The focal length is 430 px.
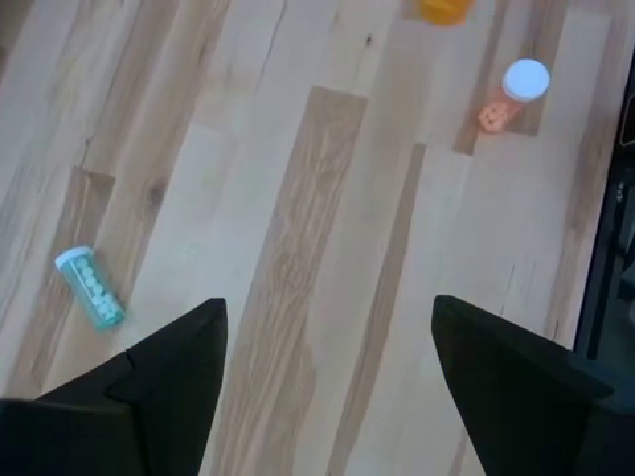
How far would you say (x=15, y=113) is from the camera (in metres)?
0.348

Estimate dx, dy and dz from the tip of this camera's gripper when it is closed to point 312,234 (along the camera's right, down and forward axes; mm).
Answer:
(-7, -23, 219)

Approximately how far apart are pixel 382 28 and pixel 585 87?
163mm

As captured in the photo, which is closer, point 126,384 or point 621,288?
point 126,384

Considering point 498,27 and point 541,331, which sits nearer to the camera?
point 541,331

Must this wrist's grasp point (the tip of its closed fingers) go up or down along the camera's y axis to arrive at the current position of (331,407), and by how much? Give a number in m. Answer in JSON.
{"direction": "down", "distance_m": 0.102}

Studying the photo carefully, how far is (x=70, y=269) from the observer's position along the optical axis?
304 mm

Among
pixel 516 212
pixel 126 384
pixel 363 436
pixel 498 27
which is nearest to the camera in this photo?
pixel 126 384

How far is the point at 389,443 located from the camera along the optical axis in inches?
11.96

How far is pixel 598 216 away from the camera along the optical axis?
327mm

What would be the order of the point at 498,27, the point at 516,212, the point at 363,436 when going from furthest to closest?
the point at 498,27, the point at 516,212, the point at 363,436

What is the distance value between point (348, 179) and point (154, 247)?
161mm

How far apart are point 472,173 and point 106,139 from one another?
294 millimetres

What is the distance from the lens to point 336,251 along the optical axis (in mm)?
326

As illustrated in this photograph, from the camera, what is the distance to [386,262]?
0.324 meters

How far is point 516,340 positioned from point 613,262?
29.8 centimetres

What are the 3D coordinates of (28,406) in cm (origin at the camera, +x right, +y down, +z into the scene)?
(-2.6, 1.5, 3.7)

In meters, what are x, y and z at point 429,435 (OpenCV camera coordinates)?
(0.078, 0.139, 0.304)

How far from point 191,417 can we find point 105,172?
314 mm

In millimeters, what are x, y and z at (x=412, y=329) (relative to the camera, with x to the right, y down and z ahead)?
(68, 67, 316)

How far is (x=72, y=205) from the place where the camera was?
0.335 m

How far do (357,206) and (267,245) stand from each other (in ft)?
0.245

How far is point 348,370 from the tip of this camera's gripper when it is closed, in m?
0.217

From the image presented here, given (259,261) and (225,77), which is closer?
(259,261)

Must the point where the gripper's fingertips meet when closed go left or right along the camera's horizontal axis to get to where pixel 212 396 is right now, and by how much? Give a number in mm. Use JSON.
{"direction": "left", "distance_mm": 25}

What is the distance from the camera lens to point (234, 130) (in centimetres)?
34.2

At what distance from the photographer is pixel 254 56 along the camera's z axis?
35.2cm
